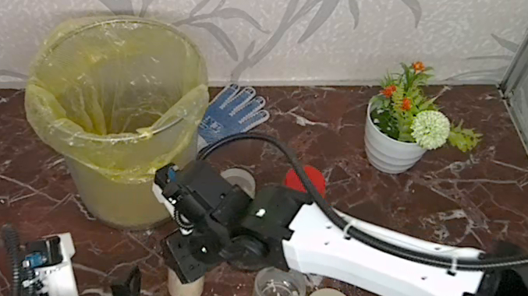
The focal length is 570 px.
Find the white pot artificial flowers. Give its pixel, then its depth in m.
(400, 120), 0.986 m
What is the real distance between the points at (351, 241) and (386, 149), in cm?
51.6
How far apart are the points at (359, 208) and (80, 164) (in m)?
0.516
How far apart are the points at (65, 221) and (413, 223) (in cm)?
62.3
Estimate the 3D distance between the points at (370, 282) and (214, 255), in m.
0.220
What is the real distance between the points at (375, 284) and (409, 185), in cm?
57.9
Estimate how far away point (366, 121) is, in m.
1.043
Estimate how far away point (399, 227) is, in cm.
101.6
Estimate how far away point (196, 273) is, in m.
0.735
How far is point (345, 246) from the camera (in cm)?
54.3
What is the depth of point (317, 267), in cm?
57.1
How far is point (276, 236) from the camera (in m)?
0.571
